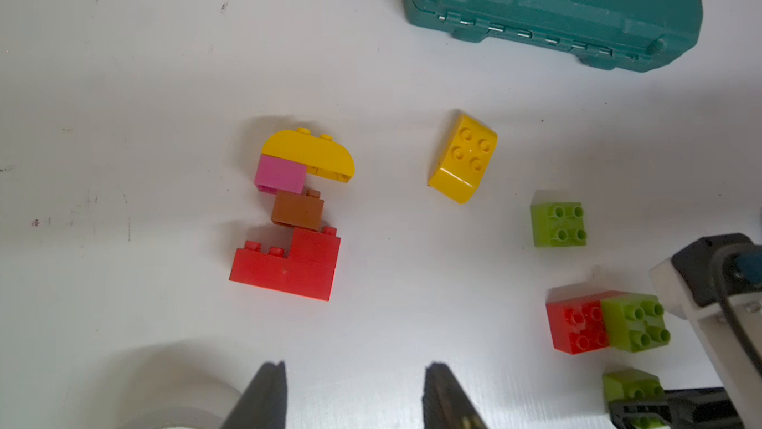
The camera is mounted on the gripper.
Input: If you swept your gaze across the photo from one side edge to the other, which edge, right or left, should you start from to reach the green brick seen at <560, 224> as early as possible?
Output: Right
Input: Measuring distance in pixels from the image's bottom edge, which of the loose yellow brick seen at <461, 157> or the green brick seen at <560, 224> is farther?
Output: The loose yellow brick
